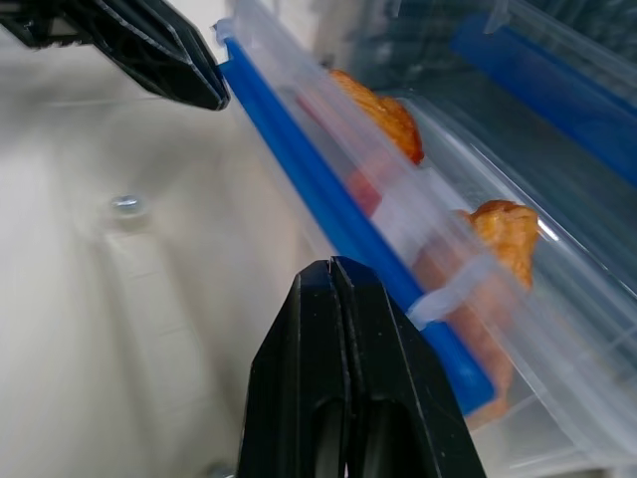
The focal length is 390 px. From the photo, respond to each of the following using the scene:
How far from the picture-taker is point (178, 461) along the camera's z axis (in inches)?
5.18

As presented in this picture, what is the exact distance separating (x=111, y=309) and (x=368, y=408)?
0.141 m

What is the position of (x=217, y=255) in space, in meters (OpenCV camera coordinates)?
(-0.046, 0.008, 0.188)

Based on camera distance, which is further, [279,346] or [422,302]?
[422,302]

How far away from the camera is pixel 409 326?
69 mm

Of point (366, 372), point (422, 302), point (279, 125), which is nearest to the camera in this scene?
point (366, 372)

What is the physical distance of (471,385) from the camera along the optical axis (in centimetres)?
8.8

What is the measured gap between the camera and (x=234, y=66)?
142 millimetres

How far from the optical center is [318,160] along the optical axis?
12.8 cm

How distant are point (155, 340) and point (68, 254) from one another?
63mm

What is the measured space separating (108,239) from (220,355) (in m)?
0.081

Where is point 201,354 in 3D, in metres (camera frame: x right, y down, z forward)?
(-0.044, 0.046, 0.156)

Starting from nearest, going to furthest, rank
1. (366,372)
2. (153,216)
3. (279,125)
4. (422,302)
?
(366,372), (422,302), (279,125), (153,216)

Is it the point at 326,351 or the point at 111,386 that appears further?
the point at 111,386

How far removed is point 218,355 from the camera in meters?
0.156

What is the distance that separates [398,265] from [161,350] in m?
0.103

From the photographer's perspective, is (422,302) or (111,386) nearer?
(422,302)

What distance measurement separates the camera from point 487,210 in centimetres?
15.9

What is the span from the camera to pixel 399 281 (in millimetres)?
97

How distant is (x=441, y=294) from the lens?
4.06 inches

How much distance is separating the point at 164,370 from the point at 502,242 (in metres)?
0.136

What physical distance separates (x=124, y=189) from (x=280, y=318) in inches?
6.70

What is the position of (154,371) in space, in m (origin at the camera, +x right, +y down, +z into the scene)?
(-0.060, 0.051, 0.149)
